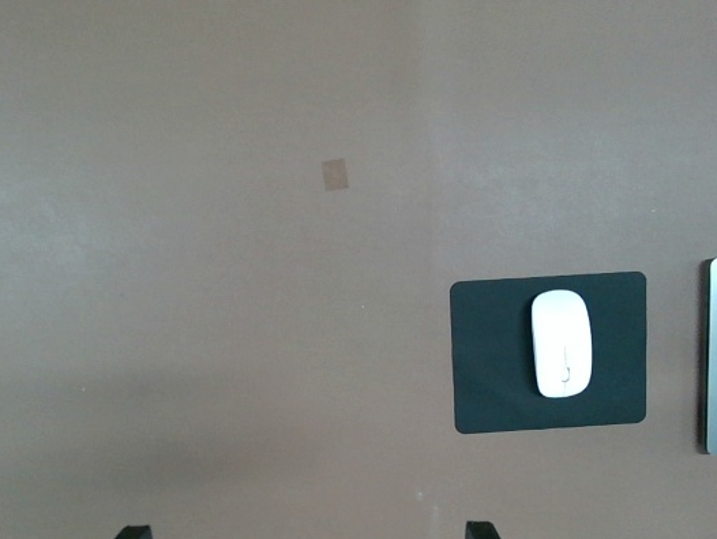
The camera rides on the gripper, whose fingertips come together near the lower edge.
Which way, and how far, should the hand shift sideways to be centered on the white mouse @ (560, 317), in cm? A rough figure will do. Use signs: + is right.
23
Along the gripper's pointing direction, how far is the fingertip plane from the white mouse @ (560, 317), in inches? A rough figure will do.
15
